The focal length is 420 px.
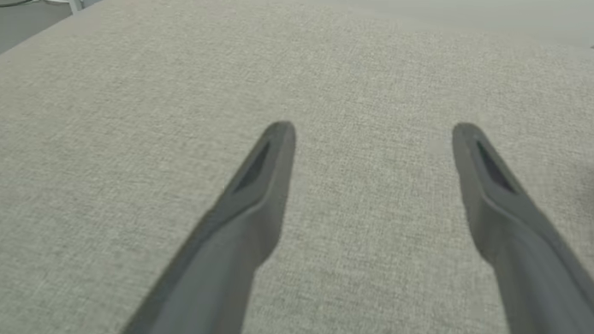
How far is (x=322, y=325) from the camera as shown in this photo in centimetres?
18.1

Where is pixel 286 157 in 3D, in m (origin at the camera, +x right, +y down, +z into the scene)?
(-0.002, -0.002, 0.096)

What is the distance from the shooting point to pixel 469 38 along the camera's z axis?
36.0cm

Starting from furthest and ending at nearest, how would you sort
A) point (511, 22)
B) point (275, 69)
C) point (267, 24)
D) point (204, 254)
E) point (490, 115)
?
1. point (511, 22)
2. point (267, 24)
3. point (275, 69)
4. point (490, 115)
5. point (204, 254)

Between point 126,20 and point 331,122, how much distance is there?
9.30 inches

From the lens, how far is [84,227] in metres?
0.226

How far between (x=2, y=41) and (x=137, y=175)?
115.8 centimetres

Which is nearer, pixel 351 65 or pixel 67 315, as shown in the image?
pixel 67 315

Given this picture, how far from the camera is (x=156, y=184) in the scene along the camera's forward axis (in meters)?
0.240

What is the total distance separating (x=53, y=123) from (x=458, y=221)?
245 mm

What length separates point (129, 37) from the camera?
362 millimetres

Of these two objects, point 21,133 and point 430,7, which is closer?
point 21,133

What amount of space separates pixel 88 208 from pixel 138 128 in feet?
0.194

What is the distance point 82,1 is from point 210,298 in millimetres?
1067

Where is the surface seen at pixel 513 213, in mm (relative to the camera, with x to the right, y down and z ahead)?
(39, 9, 72)

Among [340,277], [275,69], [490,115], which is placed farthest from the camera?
[275,69]

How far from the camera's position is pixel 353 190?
225mm

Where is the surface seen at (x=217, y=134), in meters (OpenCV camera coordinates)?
(-0.046, -0.020, 0.263)

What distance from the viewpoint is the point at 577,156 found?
23.1 centimetres

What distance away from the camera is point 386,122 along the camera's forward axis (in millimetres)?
261

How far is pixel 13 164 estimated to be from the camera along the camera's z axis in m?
0.261

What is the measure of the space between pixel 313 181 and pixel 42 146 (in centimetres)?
15.7

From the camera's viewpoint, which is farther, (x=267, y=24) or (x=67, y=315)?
(x=267, y=24)
